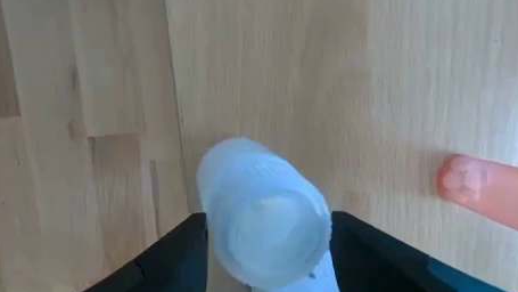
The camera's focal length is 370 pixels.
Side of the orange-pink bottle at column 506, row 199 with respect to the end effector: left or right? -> right
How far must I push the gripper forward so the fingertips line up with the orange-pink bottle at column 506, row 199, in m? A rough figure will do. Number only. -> 0.03
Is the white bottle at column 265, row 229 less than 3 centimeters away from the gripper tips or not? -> Yes
